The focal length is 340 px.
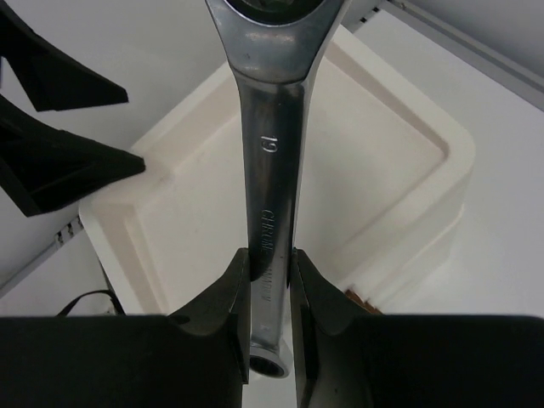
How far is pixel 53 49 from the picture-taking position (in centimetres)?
26.1

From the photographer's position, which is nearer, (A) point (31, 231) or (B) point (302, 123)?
(B) point (302, 123)

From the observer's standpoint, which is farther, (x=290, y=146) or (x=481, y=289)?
(x=481, y=289)

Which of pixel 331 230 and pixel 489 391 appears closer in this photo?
pixel 489 391

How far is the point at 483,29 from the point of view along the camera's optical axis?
50.6 centimetres

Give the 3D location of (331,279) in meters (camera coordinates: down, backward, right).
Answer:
(0.047, -0.221, 0.035)

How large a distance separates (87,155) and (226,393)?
8.45 inches

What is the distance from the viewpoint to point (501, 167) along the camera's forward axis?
1.416 ft

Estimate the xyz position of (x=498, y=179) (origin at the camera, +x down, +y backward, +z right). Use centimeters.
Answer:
(-3.7, -42.8, 28.5)

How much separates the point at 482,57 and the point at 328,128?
1.352 ft

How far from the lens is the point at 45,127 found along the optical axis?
20.7 cm

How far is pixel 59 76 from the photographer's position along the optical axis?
27.2 cm

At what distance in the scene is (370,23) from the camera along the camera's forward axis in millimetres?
601

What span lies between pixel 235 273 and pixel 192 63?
1.910 feet

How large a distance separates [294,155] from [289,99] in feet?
0.059

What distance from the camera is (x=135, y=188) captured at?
1.005 feet

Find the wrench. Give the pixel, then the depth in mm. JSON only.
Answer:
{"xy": [270, 154], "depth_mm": 94}

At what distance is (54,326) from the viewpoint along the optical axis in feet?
0.111
